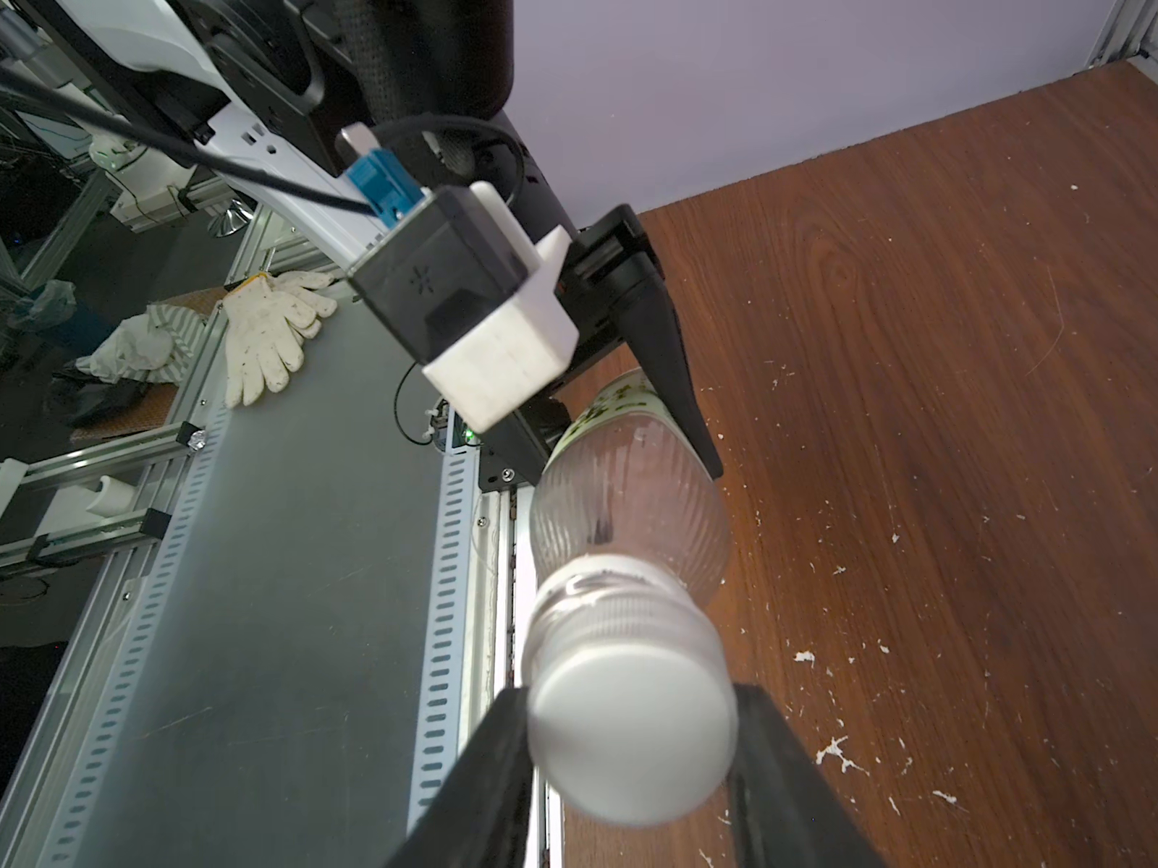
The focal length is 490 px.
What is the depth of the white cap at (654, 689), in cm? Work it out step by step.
True span ≈ 3.5 cm
Opposite edges: (529, 694), (732, 686)
Span in pixels = √((732 - 529)² + (694 - 686)²) = 203 px
Depth = focal length · true span / span in pixels = 490 · 3.5 / 203 = 8.4 cm
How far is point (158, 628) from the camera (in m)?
0.526
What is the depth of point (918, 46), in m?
0.550
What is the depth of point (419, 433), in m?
0.563
